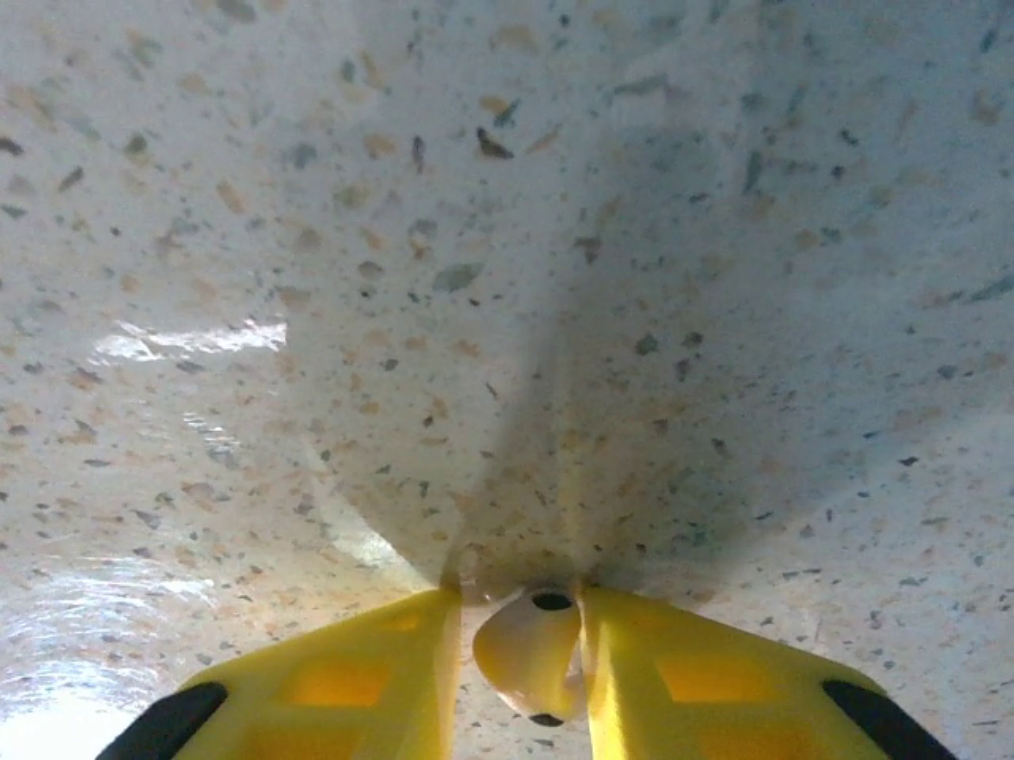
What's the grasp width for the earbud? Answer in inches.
0.6 in.
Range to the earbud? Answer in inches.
3.4 in.
